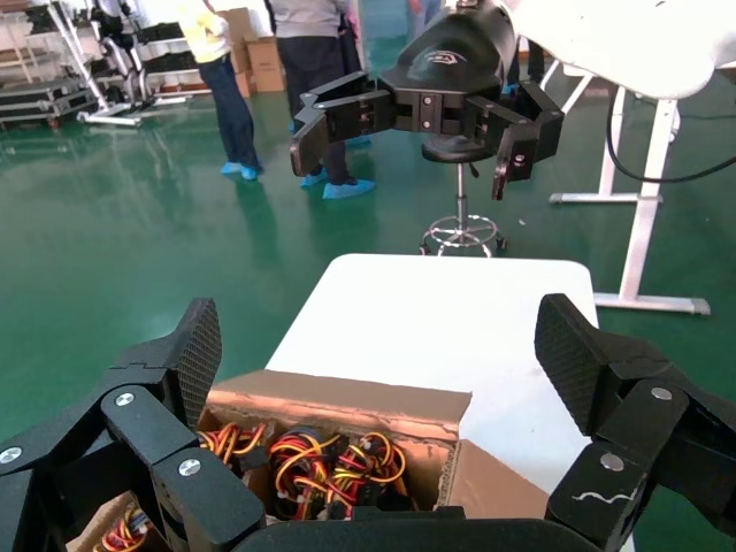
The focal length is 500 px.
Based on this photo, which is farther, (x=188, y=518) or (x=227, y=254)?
(x=227, y=254)

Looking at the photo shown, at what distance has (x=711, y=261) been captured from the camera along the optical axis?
6.860 ft

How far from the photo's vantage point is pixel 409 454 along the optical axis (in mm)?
441

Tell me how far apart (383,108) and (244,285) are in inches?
80.10

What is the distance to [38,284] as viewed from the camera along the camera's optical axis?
2354 millimetres

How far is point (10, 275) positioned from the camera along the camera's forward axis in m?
2.423

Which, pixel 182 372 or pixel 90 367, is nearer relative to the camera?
pixel 182 372

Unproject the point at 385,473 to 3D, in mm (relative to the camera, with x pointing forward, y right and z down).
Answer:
(428, 15, 170)

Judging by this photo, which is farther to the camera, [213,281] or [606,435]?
[213,281]

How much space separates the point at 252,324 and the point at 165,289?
1.773ft

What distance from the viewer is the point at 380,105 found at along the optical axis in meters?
0.326

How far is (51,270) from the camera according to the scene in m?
2.454

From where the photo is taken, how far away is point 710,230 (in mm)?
2307

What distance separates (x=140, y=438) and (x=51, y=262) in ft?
9.523

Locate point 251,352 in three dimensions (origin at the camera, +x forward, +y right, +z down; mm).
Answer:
(1907, -451, 295)

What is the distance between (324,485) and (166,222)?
271.4cm

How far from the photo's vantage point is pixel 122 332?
2037 mm
